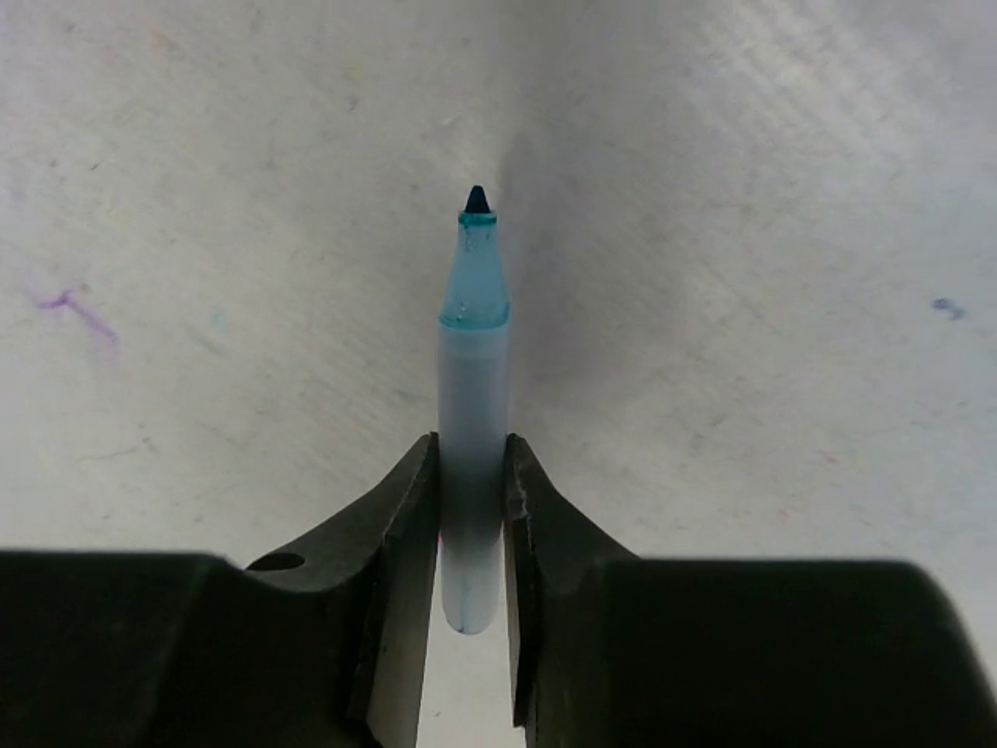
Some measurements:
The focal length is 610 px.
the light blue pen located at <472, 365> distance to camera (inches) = 5
